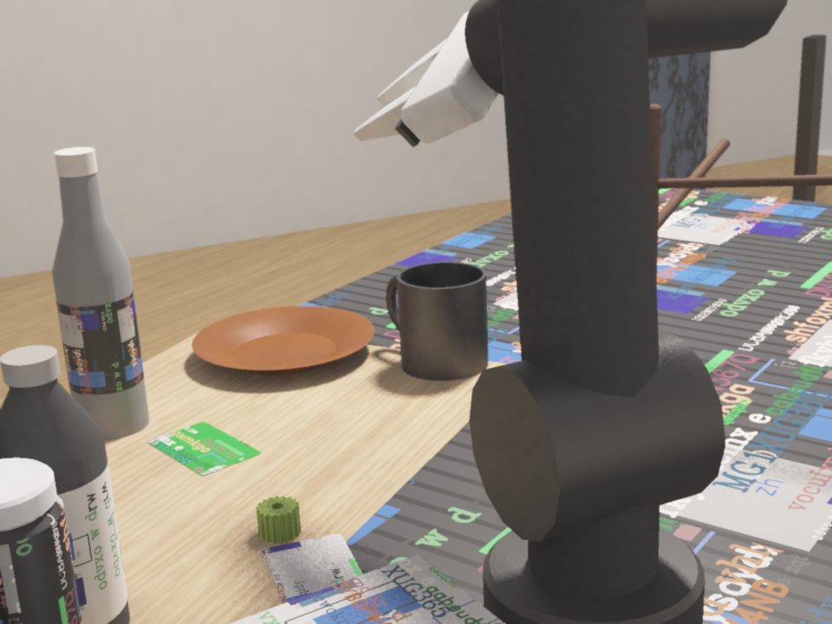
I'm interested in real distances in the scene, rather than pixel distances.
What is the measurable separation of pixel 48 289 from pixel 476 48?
319.2 centimetres

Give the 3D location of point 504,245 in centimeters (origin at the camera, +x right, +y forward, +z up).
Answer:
(10.9, 143.1, 8.1)

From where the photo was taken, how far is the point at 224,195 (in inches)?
159.83

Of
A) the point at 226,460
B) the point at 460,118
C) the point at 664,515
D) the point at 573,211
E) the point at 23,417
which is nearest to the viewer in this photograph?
the point at 573,211

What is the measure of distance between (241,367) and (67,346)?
6.38 inches

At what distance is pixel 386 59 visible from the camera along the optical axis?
4163 mm

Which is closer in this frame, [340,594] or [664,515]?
[340,594]

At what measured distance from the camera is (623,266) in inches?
23.39

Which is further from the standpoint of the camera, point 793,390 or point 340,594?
point 793,390

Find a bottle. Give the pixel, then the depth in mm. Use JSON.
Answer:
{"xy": [96, 304], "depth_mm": 911}

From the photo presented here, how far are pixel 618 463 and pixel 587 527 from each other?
4.9cm

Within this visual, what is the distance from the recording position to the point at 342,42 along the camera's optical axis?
4077 millimetres

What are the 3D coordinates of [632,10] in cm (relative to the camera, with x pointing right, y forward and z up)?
(10.6, 57.1, 14.7)

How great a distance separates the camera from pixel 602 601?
0.641m

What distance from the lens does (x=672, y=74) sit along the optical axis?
358.3cm

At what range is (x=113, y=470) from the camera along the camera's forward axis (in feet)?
2.942

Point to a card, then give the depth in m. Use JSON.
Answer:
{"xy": [310, 565], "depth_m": 0.753}

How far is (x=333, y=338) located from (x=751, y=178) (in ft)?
1.424

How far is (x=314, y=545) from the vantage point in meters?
0.776
